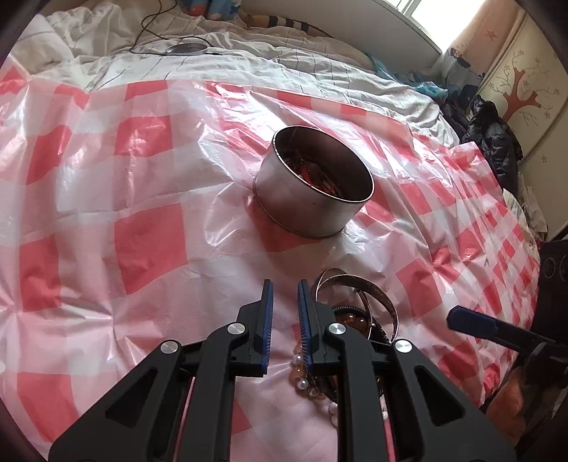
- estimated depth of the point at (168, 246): 5.3 inches.
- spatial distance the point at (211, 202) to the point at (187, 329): 3.6 inches.
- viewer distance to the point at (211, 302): 4.8 inches.
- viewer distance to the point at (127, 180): 5.5 inches.
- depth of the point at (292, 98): 12.0 inches.
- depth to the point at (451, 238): 10.8 inches.
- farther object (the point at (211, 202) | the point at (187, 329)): The point at (211, 202).
